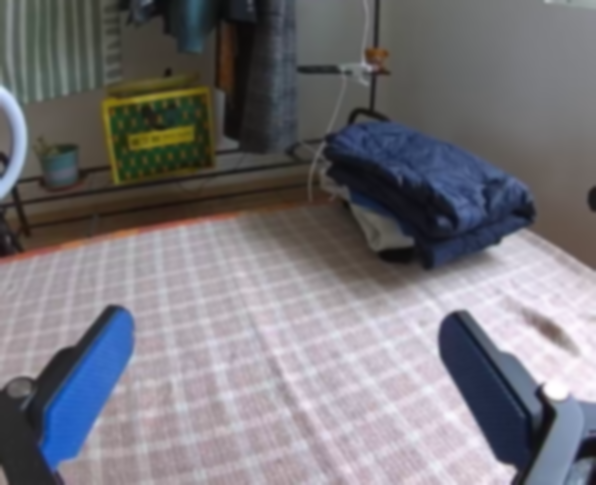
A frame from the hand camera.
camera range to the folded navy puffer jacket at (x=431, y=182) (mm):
494
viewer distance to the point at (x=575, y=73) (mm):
818
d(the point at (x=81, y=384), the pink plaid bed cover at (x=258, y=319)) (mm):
375
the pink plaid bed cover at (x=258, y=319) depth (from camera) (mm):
447
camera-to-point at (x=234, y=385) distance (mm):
358
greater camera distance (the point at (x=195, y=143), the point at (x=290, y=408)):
point at (x=195, y=143)
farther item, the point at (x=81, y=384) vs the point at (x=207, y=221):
point at (x=207, y=221)
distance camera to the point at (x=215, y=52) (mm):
1143
